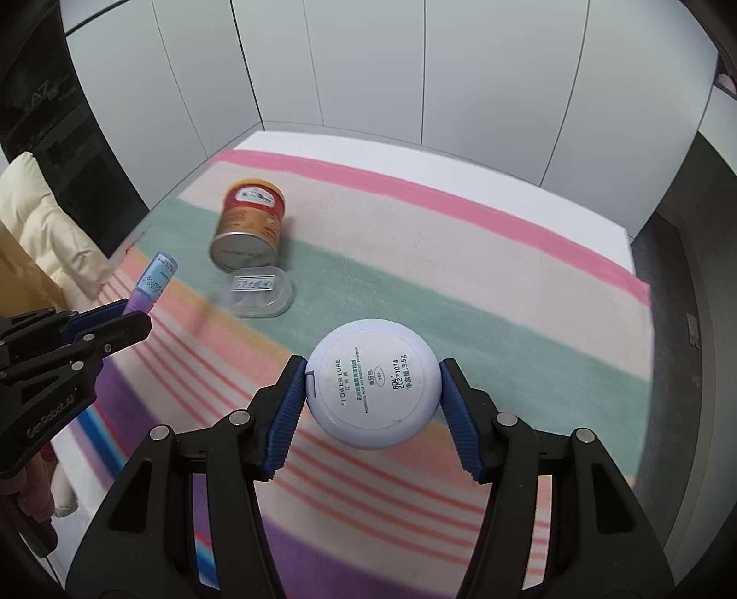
Depth of the surface at column 494, row 269 minus depth of the surface at column 293, row 408? Give it in millimetres.
Answer: 119 millimetres
What is the direct line distance between the surface at column 293, row 408 and the surface at column 494, row 269? Give it in millimetres.
Answer: 183 millimetres
Is the surface at column 330, row 137 nearer the camera than the surface at column 379, row 476 is? Return a boolean.
Answer: false
How far off is the surface at column 330, row 137 from the surface at column 169, row 154? Give it in millimetres.
Answer: 1056 millimetres
The surface at column 169, row 154 and the surface at column 482, row 195: which one is nearer to the camera?
Answer: the surface at column 482, row 195
Distance of the surface at column 237, row 84 from the lens? Give it in millimetres.
Answer: 987 millimetres
